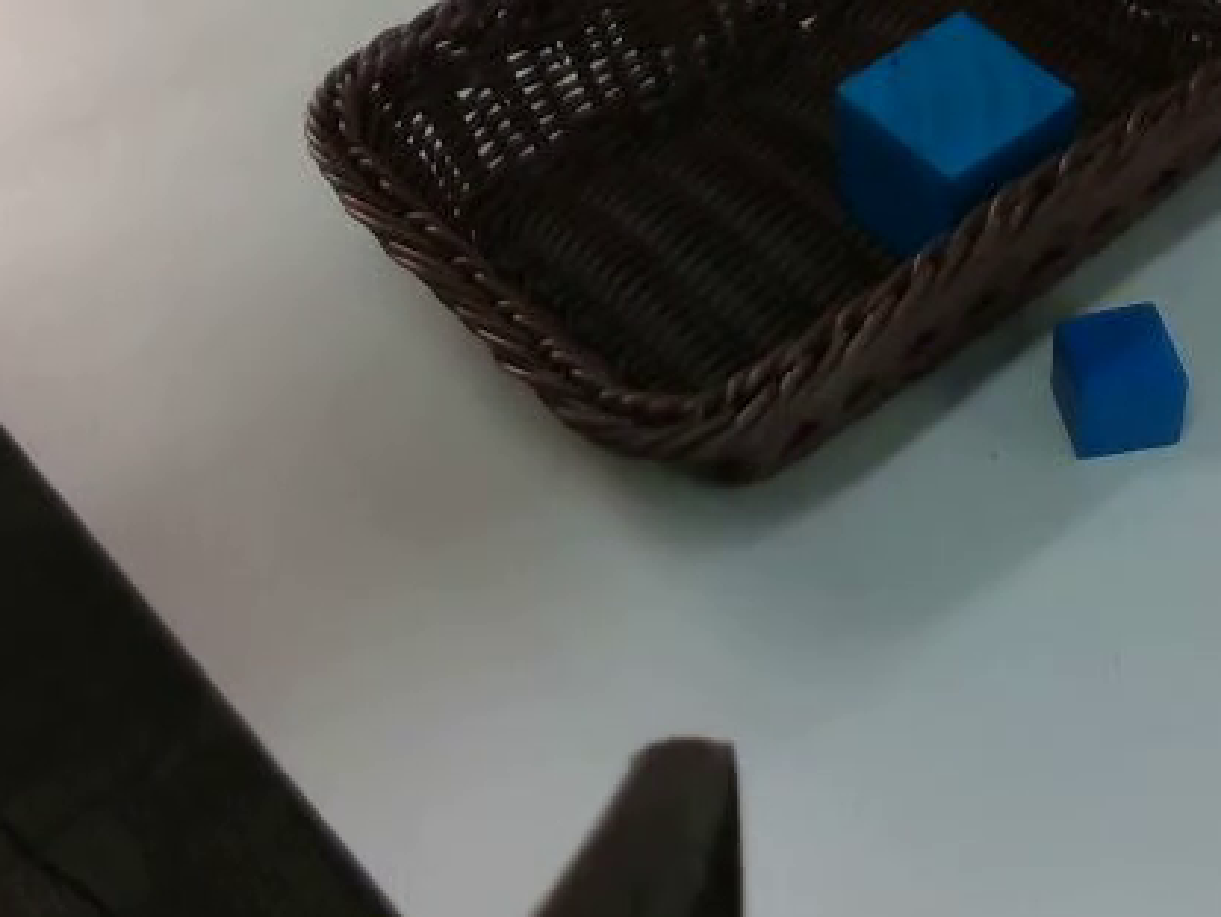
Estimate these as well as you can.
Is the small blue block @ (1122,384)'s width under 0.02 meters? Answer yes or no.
No.
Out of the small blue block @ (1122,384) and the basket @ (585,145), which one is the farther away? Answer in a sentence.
Given the small blue block @ (1122,384) and the basket @ (585,145), the farther one from the lens is the basket.
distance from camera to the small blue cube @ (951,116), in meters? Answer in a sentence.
From where the picture was taken, the small blue cube @ (951,116) is about 0.500 meters away.
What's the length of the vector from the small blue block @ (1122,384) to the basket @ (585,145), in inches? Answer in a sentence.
The small blue block @ (1122,384) and the basket @ (585,145) are 7.8 inches apart.
